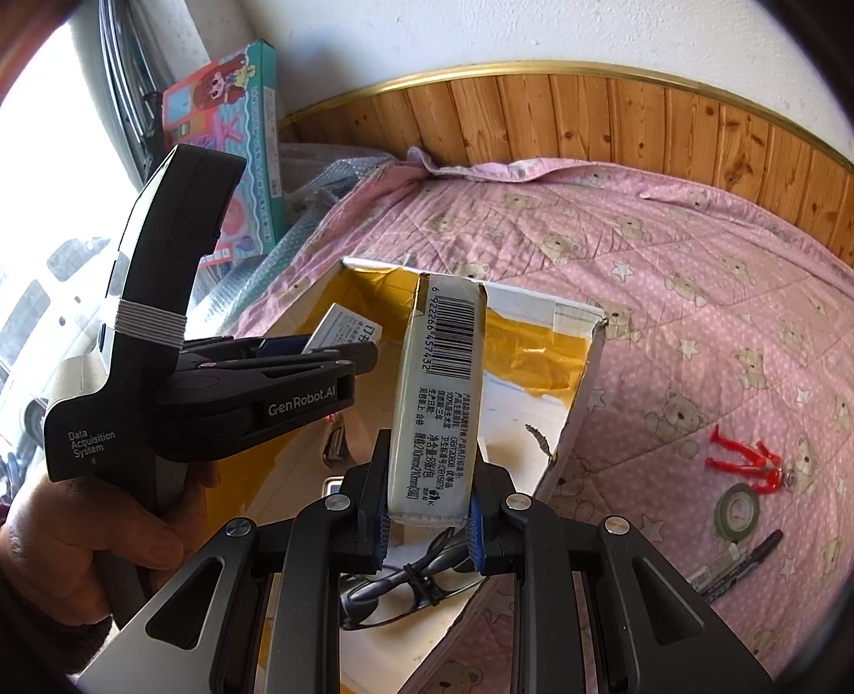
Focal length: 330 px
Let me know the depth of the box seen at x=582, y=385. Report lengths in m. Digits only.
0.147
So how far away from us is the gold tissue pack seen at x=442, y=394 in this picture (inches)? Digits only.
3.4
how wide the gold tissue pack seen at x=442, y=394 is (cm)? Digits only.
2.3
